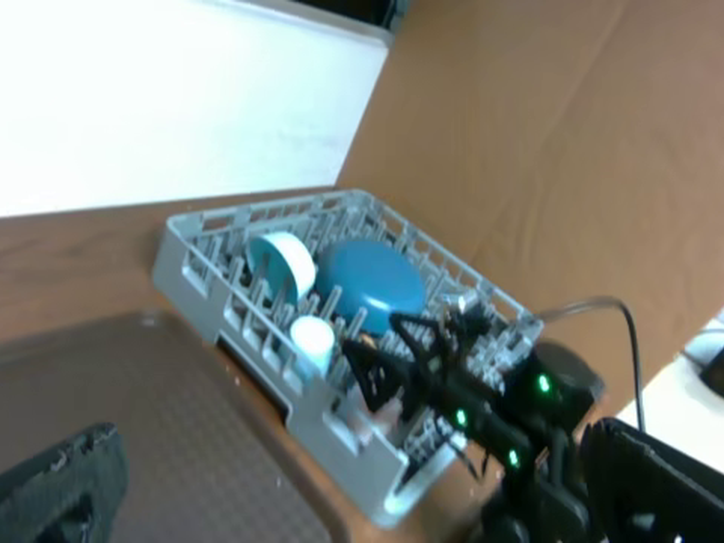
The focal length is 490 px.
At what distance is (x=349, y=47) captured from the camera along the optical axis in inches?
39.43

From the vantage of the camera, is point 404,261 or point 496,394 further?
point 404,261

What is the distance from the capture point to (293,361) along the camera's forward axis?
1.935 feet

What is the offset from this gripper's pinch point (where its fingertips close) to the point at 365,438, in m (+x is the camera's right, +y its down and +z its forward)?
(0.007, 0.152, 0.450)

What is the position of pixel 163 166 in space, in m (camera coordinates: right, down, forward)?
(-0.348, -0.184, 0.849)

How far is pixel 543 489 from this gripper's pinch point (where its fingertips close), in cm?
38.8

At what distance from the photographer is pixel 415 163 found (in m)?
1.100

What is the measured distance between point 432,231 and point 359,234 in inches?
6.87

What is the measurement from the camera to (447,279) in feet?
3.129

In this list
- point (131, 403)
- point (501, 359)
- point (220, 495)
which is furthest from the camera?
point (501, 359)

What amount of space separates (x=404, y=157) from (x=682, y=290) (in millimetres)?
600

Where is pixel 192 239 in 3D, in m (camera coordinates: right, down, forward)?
(-0.260, -0.050, 0.745)

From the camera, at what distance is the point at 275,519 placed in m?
0.507

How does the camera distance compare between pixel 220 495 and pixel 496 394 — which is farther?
pixel 220 495

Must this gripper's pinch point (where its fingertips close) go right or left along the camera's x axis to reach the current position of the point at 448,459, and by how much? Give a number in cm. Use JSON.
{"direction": "right", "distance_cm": 11.7}

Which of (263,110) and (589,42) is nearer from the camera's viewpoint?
(589,42)

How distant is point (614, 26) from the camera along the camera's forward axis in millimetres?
815

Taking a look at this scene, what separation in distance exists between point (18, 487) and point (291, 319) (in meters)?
0.653

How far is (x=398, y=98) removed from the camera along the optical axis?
1095mm

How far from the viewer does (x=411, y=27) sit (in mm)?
1042

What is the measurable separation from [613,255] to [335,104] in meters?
0.644

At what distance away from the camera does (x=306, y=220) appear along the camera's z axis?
0.957 meters

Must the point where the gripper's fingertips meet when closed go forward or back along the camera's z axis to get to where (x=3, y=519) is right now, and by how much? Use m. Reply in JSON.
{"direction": "back", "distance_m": 0.029}

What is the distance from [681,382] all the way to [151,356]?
308.6 cm

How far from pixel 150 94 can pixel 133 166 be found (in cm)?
12.7

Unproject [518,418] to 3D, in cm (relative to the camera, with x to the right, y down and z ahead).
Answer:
(14.0, 13.2, 44.1)

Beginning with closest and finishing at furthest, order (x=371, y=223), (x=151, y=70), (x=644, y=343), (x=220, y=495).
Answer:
(x=220, y=495) → (x=151, y=70) → (x=644, y=343) → (x=371, y=223)
